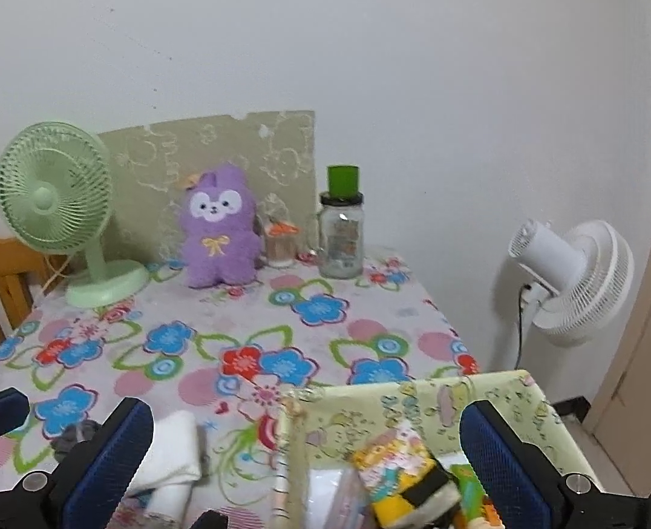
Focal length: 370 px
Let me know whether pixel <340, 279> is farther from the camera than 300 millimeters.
Yep
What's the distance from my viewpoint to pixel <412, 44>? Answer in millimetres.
It's 625 millimeters away.
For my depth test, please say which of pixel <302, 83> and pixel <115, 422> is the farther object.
Pixel <302, 83>, I'd say.
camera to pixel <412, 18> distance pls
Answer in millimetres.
Around 603 millimeters.
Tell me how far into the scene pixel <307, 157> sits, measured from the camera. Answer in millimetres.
That's 693 millimeters.
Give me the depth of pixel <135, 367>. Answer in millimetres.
409 millimeters, roughly.
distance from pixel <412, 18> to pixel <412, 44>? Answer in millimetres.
Around 57 millimeters.
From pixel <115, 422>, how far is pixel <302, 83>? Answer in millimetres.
About 669 millimeters, straight-line.
